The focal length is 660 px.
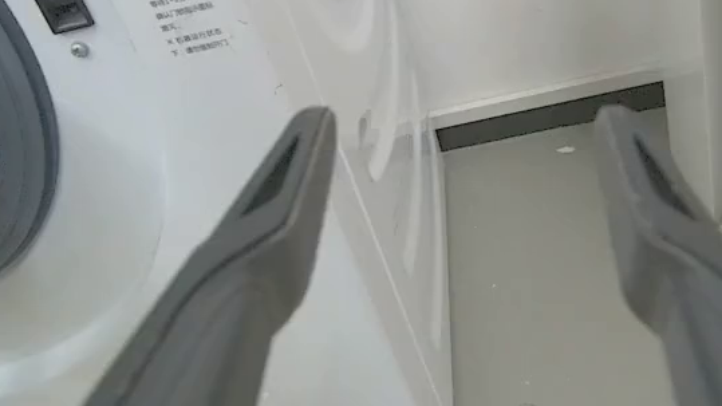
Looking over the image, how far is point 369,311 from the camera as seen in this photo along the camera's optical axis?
446 mm

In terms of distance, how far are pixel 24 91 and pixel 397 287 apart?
0.274 m

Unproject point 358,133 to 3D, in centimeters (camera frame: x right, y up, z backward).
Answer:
(-0.2, 5.1, -48.0)

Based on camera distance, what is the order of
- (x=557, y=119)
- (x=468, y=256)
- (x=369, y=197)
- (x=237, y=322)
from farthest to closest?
(x=557, y=119)
(x=468, y=256)
(x=369, y=197)
(x=237, y=322)

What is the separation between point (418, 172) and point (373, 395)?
0.937 ft

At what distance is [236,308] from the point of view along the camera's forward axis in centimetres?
8.1

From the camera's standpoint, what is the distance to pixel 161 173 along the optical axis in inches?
15.80

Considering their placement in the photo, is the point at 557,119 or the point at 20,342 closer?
the point at 20,342

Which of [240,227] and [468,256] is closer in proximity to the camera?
[240,227]

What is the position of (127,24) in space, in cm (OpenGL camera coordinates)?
(-11.3, 8.7, -32.9)

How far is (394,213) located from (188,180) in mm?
217

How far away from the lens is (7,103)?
0.383 m

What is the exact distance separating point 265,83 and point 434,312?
36.9 cm

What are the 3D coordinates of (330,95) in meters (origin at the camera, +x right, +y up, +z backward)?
(-0.020, 0.069, -0.426)

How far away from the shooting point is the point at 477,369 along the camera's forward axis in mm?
689

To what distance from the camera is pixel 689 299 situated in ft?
0.253

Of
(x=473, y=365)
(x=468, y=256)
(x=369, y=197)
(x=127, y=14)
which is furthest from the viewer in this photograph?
(x=468, y=256)

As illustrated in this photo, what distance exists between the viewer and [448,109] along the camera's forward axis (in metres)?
0.953

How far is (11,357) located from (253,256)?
1.666 ft

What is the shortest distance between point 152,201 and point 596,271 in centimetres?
49.8

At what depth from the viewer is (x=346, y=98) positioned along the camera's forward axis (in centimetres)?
46.1

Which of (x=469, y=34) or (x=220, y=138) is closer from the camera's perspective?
(x=220, y=138)

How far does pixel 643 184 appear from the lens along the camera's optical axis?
91mm
